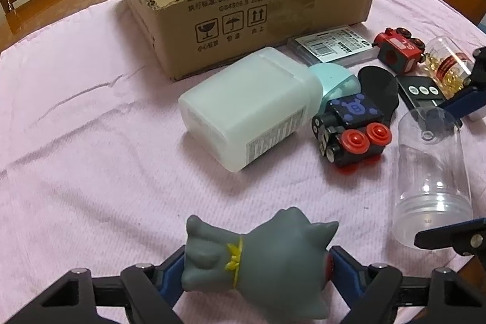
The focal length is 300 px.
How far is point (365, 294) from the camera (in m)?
0.079
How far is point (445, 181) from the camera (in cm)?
15.1
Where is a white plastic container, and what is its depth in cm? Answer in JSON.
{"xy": [250, 109], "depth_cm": 17.5}
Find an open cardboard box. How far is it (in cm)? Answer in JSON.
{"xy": [250, 14], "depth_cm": 22.2}
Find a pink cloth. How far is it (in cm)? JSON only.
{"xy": [80, 137], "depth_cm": 20.7}
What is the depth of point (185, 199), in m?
0.186
